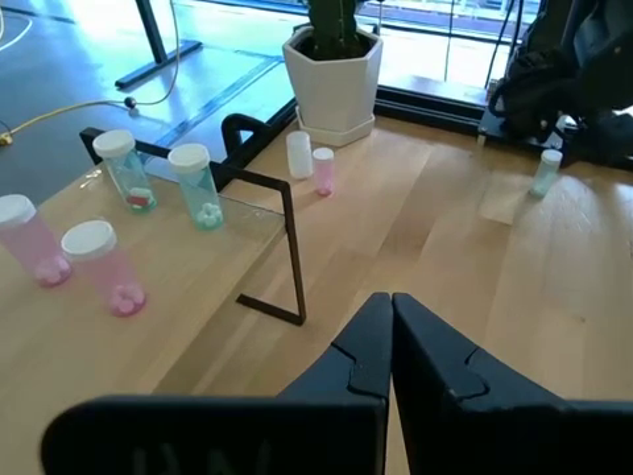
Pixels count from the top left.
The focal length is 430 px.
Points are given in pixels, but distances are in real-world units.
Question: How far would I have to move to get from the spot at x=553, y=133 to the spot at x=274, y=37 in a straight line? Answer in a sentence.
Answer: Measured in 3D, the distance from the spot at x=553, y=133 to the spot at x=274, y=37 is 3.076 m.

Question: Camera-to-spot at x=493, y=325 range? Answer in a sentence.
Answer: Relative to the camera, the spot at x=493, y=325 sits at a depth of 0.429 m.

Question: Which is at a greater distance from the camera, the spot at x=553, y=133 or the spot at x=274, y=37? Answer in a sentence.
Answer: As for the spot at x=553, y=133 and the spot at x=274, y=37, the farther away is the spot at x=274, y=37.

